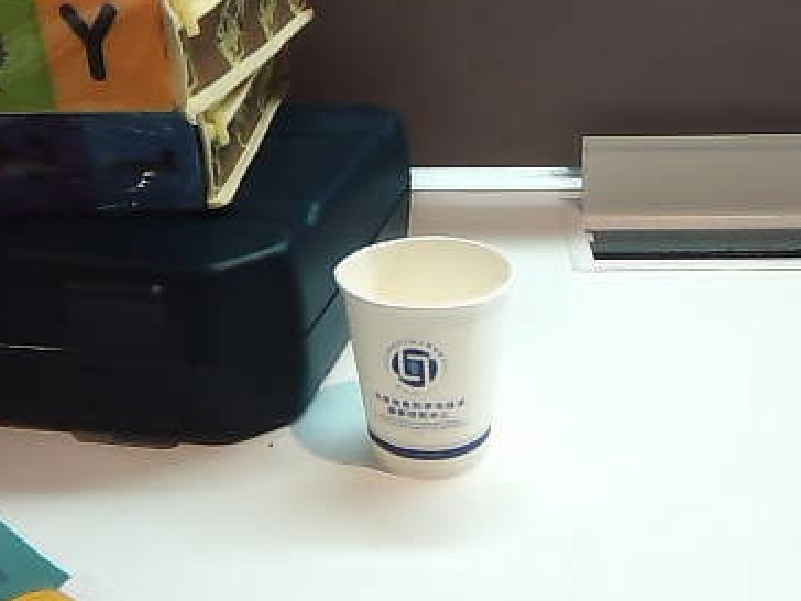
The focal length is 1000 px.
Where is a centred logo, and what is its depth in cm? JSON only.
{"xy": [414, 359], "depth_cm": 39.3}
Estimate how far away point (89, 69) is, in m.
0.418
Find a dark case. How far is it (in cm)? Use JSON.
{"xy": [194, 326], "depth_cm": 42.4}
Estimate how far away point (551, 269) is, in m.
0.622
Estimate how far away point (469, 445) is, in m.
0.420
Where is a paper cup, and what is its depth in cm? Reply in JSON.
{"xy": [434, 397], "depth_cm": 40.2}
